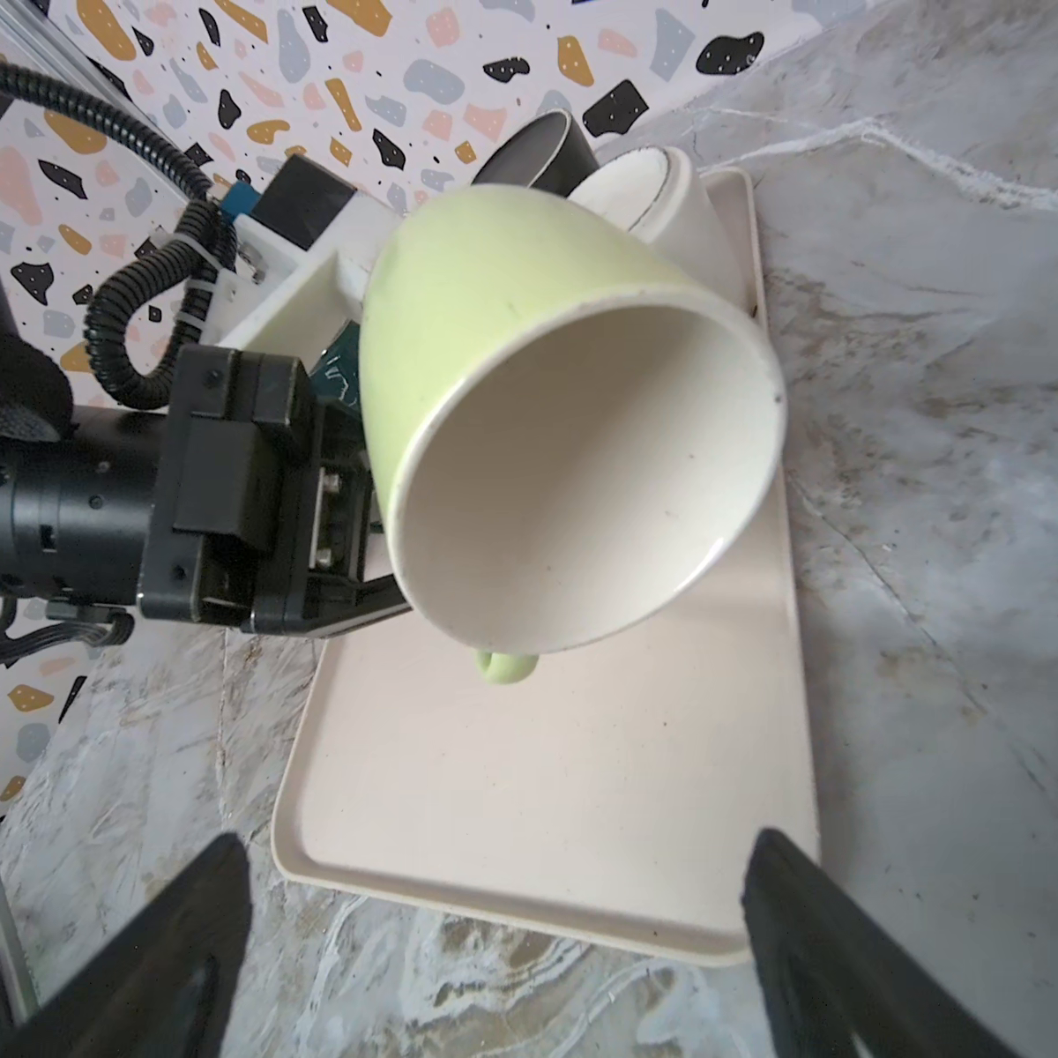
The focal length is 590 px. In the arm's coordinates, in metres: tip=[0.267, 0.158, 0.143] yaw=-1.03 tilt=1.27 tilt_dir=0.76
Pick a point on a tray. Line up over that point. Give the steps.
Tray: at (567, 802)
Where the gripper would land: (761, 973)
Error right in the image ≈ -0.059 m
Error up in the image ≈ 0.055 m
Image right, in the arm's axes = (cos(yaw), sin(yaw)) = (cos(-1.03), sin(-1.03)) = (0.515, -0.857)
Image up, in the arm's axes = (-sin(yaw), cos(yaw)) = (0.857, 0.515)
Move = error right × image right + error up × image up = -0.059 × (0.515, -0.857) + 0.055 × (0.857, 0.515) = (0.017, 0.079) m
Goal = tip + move = (0.267, 0.158) + (0.017, 0.079) = (0.284, 0.237) m
Length of the move = √(0.017² + 0.079²) = 0.081 m
Lined up to begin with (within 0.02 m)? 0.081 ≥ 0.02, so no
